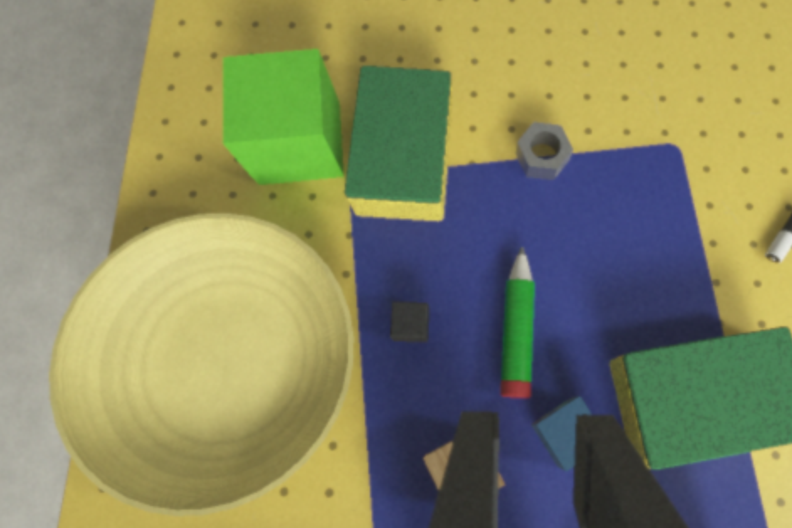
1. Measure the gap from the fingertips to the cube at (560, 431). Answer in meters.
0.187
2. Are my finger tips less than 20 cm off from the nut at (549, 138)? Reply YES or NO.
NO
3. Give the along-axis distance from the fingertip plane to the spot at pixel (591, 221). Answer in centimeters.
25.2
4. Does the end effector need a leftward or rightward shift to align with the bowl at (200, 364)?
left
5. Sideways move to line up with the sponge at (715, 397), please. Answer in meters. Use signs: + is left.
-0.112
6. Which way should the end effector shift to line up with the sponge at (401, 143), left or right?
left
